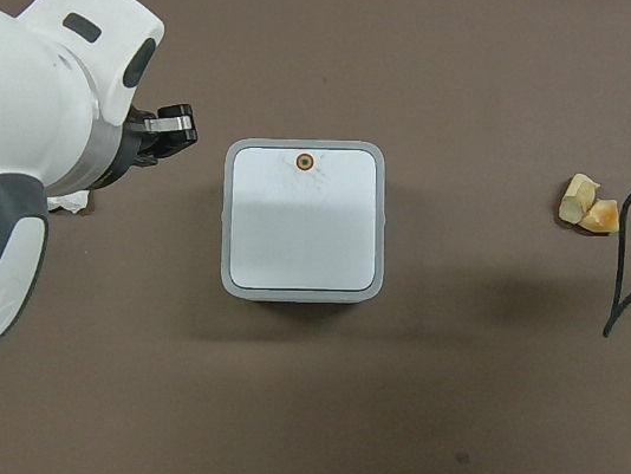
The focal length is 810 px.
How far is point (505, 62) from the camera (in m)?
0.91
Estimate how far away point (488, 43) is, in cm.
91.6
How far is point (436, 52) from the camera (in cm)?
91.3
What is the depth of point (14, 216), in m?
0.37
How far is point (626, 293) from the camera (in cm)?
86.6
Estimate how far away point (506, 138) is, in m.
0.90
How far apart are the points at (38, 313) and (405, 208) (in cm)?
41.0
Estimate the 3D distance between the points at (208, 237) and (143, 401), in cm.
18.7
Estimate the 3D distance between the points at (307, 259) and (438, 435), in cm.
25.3
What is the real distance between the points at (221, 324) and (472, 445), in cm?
29.3
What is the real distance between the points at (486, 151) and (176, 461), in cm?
47.1
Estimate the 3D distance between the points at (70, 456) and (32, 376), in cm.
9.3
